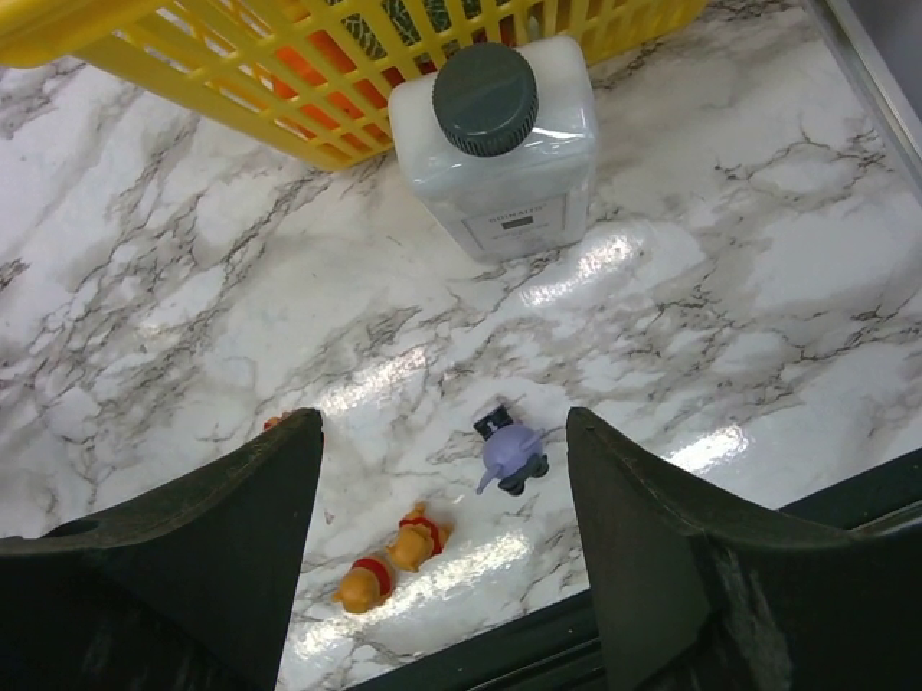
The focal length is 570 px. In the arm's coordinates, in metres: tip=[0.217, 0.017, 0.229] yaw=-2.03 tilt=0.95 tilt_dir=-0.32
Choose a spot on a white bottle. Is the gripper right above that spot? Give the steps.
White bottle: at (497, 130)
Going straight down, the gripper lands at: (520, 399)
Offset right in the picture ≈ 0.011 m, after correcting for the viewing angle (in raw pixels, the point is left of the landing spot)
Offset up in the picture ≈ 0.095 m
Picture right, in the arm's axes = (cos(yaw), sin(yaw)) = (cos(-2.03), sin(-2.03)) = (-0.443, -0.896)
Picture up, in the arm's axes = (-sin(yaw), cos(yaw)) = (0.896, -0.443)
Move = offset right · picture right + offset up · picture up = 0.011 · (-0.443, -0.896) + 0.095 · (0.896, -0.443) = (0.080, -0.052) m
Target = tip + move = (0.217, 0.017) + (0.080, -0.052) = (0.297, -0.035) m
Length of the move = √(0.080² + (-0.052)²) = 0.095 m
Lined up (within 0.02 m)? 0.095 ≥ 0.02, so no
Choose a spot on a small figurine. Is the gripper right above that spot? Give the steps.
Small figurine: at (513, 459)
Going straight down, the gripper lands at: (520, 399)
Offset right in the picture ≈ -0.001 m
Offset up in the picture ≈ -0.033 m
Picture right, in the arm's axes = (cos(yaw), sin(yaw)) = (cos(-2.03), sin(-2.03)) = (-0.443, -0.896)
Picture up, in the arm's axes = (-sin(yaw), cos(yaw)) = (0.896, -0.443)
Move = offset right · picture right + offset up · picture up = -0.001 · (-0.443, -0.896) + (-0.033) · (0.896, -0.443) = (-0.029, 0.016) m
Target = tip + move = (0.217, 0.017) + (-0.029, 0.016) = (0.188, 0.033) m
Length of the move = √((-0.029)² + 0.016²) = 0.033 m
Lined up (within 0.02 m)? 0.033 ≥ 0.02, so no
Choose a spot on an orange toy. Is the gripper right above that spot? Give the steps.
Orange toy: at (366, 586)
Going straight down, the gripper lands at: (520, 399)
Offset right in the picture ≈ -0.089 m
Offset up in the picture ≈ -0.109 m
Picture right, in the arm's axes = (cos(yaw), sin(yaw)) = (cos(-2.03), sin(-2.03)) = (-0.443, -0.896)
Picture up, in the arm's axes = (-sin(yaw), cos(yaw)) = (0.896, -0.443)
Move = offset right · picture right + offset up · picture up = -0.089 · (-0.443, -0.896) + (-0.109) · (0.896, -0.443) = (-0.058, 0.128) m
Target = tip + move = (0.217, 0.017) + (-0.058, 0.128) = (0.159, 0.145) m
Length of the move = √((-0.058)² + 0.128²) = 0.141 m
Lined up (within 0.02 m)? 0.141 ≥ 0.02, so no
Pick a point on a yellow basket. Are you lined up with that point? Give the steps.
Yellow basket: at (298, 75)
Going straight down, the gripper lands at: (520, 399)
Offset right in the picture ≈ -0.082 m
Offset up in the picture ≈ 0.147 m
Picture right, in the arm's axes = (cos(yaw), sin(yaw)) = (cos(-2.03), sin(-2.03)) = (-0.443, -0.896)
Picture up, in the arm's axes = (-sin(yaw), cos(yaw)) = (0.896, -0.443)
Move = offset right · picture right + offset up · picture up = -0.082 · (-0.443, -0.896) + 0.147 · (0.896, -0.443) = (0.168, 0.008) m
Target = tip + move = (0.217, 0.017) + (0.168, 0.008) = (0.385, 0.025) m
Length of the move = √(0.168² + 0.008²) = 0.168 m
Lined up (within 0.02 m)? 0.168 ≥ 0.02, so no
